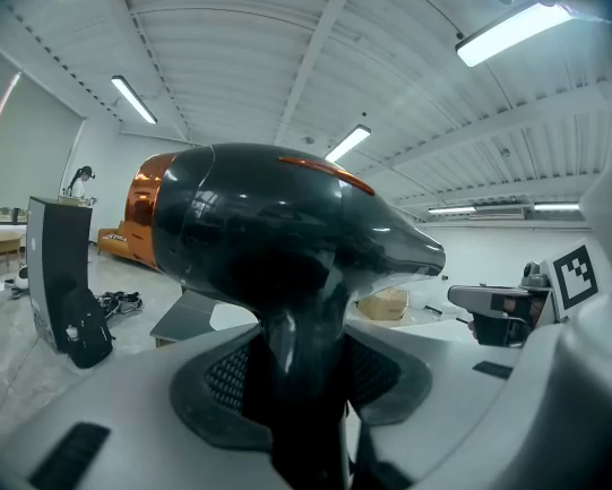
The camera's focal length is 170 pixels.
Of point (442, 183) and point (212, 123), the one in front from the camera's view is point (212, 123).
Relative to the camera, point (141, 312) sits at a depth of 1.33 metres.
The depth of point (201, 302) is 0.73 metres.
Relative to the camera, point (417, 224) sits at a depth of 5.28 metres.
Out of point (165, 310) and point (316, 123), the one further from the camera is point (316, 123).
